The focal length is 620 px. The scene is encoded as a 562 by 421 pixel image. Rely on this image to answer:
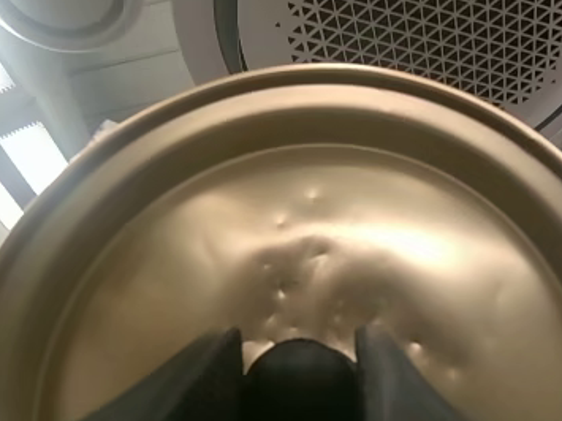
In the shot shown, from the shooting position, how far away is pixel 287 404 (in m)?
0.123

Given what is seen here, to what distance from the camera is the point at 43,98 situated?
1.365 meters

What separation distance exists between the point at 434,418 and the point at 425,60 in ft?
3.752

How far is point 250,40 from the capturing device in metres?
1.112

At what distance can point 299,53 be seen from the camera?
113.0 cm

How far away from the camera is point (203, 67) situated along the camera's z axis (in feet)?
3.762

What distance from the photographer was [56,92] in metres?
1.412

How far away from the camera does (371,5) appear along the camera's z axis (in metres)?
1.072

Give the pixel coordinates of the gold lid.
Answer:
[415,246]

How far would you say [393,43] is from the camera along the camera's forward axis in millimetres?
1123

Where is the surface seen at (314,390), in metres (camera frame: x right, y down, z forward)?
(0.007, 0.035, 0.122)

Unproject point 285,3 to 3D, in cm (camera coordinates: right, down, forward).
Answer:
(0.9, -35.9, 107.0)
